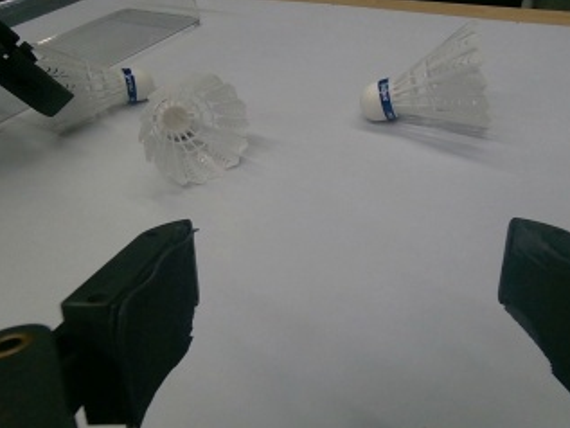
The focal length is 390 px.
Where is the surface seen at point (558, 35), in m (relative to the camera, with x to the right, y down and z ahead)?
(0.235, -0.154, 0.315)

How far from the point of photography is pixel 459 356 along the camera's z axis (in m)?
0.142

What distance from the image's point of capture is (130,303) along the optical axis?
66 mm

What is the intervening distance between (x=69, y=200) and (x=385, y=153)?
19.6 cm

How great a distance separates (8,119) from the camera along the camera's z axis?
1.121 feet

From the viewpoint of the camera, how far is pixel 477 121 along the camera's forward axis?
22.4cm

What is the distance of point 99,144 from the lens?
291 mm

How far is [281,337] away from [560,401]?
0.102 meters

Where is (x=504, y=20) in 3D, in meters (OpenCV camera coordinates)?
(0.207, -0.182, 0.351)

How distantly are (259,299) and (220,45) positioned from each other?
0.301 m

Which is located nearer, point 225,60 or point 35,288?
point 35,288

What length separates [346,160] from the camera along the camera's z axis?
234 millimetres

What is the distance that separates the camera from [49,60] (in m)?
0.288

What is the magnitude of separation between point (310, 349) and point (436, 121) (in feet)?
0.569

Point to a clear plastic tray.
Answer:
(115, 33)

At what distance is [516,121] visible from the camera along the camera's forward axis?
0.781 ft

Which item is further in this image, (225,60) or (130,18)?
(130,18)

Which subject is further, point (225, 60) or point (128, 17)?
point (128, 17)
